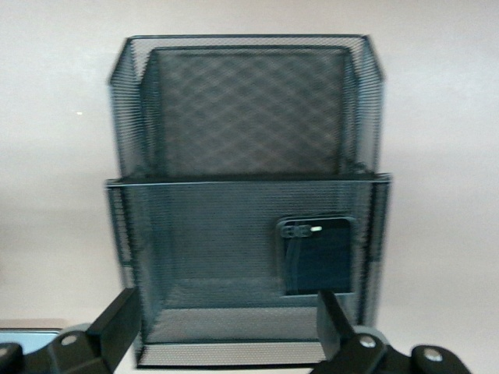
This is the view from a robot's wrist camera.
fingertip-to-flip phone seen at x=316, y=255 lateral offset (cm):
right 7
